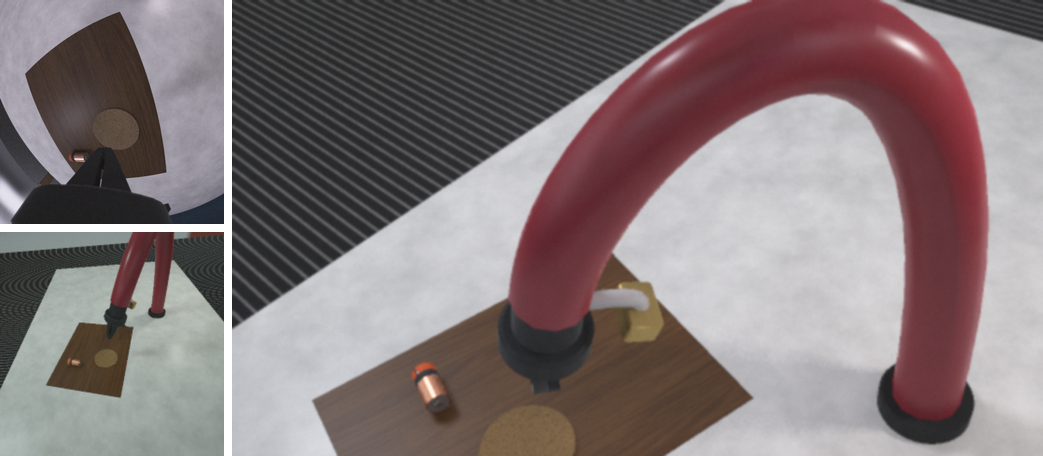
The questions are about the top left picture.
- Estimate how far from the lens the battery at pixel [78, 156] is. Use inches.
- I'd say 10.0 in.
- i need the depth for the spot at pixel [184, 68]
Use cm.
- Roughly 15.4 cm.
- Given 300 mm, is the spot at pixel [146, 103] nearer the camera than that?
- yes
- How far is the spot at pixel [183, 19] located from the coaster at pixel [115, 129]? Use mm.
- Just about 255 mm.
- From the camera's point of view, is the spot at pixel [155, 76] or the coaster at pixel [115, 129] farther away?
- The coaster at pixel [115, 129] is the more distant one.
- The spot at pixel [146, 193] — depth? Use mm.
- I'd estimate 292 mm.
